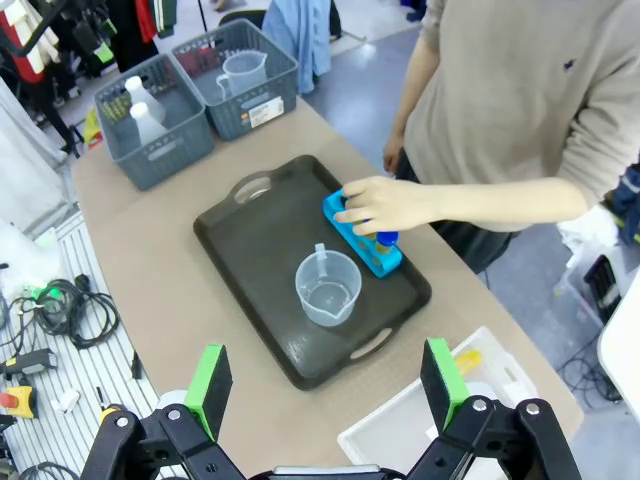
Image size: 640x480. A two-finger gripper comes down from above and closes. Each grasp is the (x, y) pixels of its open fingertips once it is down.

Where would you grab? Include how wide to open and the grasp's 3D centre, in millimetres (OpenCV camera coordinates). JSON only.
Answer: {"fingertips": [[303, 322], [326, 302]], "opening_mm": 46, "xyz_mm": [-9, 97, 540]}

